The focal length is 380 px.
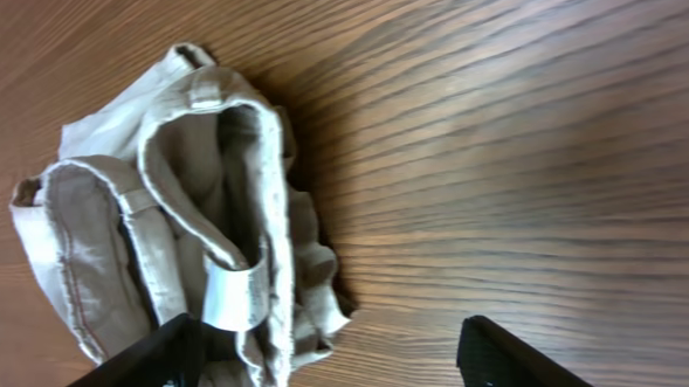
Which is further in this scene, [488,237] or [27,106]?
[27,106]

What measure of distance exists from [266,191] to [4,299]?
701 millimetres

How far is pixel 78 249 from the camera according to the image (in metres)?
0.233

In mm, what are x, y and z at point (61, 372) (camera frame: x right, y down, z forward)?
(-457, 290, 588)

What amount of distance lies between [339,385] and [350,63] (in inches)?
9.56

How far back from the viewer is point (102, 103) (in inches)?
13.34

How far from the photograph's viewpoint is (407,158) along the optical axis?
22.2 cm

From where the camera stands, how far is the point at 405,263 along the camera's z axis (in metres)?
0.242

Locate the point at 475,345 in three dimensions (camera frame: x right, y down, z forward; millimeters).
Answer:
(30, 35, 88)

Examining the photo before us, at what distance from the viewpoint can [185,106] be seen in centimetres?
17.8

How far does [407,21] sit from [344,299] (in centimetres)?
18.4

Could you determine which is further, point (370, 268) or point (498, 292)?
point (370, 268)

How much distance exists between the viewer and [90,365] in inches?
20.64

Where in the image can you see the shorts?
(170, 221)

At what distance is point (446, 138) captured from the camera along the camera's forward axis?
0.209 meters

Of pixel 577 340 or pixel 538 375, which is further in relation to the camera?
pixel 577 340

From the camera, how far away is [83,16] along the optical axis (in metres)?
0.316

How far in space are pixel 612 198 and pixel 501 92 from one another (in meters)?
0.072
